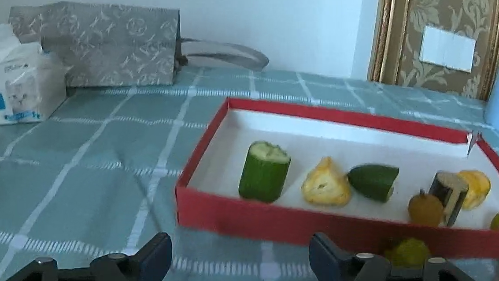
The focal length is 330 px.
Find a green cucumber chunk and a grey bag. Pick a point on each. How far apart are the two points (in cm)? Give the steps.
Green cucumber chunk: pixel (265, 170), depth ≈ 24.7 cm
Grey bag: pixel (108, 44), depth ≈ 45.2 cm
Difference in the image plane ≈ 28.7 cm
Depth difference = 45.2 − 24.7 = 20.5 cm
Distance = √(difference in the image plane² + depth difference²) = √(28.7² + 20.5²) = 35.3 cm
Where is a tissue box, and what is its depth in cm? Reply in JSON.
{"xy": [25, 90], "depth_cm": 33.3}
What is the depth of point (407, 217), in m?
0.250
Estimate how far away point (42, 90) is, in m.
0.349
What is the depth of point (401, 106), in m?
0.520
